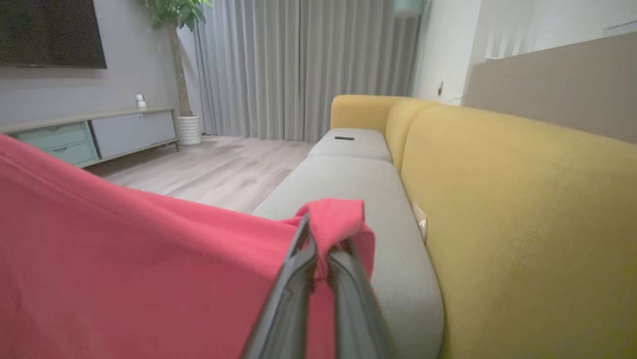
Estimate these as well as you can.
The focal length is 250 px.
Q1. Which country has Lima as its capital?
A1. Peru

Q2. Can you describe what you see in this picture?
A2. A gripper holds a piece of red fabric beside a yellow sofa with grey seats, in a living room with grey curtains, a potted plant and a low cabinet beneath a wall-mounted screen.

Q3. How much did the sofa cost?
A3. Can't tell from the photo

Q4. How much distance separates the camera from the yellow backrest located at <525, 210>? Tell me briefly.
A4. The estimated depth of the yellow backrest located at <525, 210> from the camera is 0.37 m.

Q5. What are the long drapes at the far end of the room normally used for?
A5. Covering a window and blocking light

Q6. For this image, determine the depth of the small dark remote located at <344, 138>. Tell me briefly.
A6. In camera coordinates, the small dark remote located at <344, 138> has a depth of 1.93 m.

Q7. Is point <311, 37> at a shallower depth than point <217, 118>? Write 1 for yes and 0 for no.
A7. 1

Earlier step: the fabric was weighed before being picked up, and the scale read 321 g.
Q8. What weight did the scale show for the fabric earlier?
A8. The scale showed 321 g.

